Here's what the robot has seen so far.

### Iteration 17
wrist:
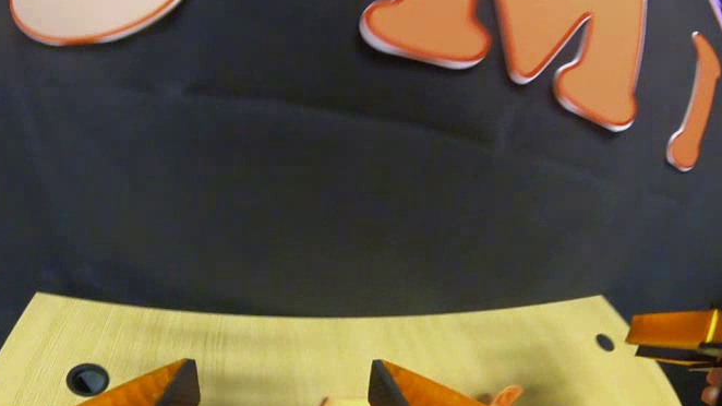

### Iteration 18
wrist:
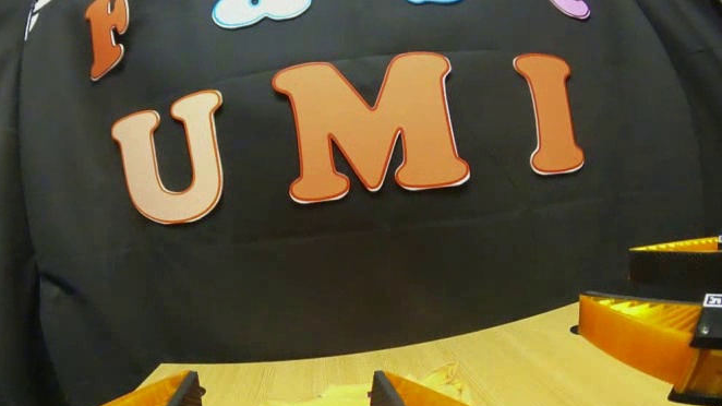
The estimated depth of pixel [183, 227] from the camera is 70.2 centimeters.
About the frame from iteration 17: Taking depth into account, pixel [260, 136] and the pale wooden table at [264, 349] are 29.0 centimeters apart.
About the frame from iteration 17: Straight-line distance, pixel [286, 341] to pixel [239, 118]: 31.3 centimeters.
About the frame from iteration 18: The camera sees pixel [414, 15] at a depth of 67.5 centimeters.
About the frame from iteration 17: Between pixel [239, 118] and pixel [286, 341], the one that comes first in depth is pixel [239, 118].
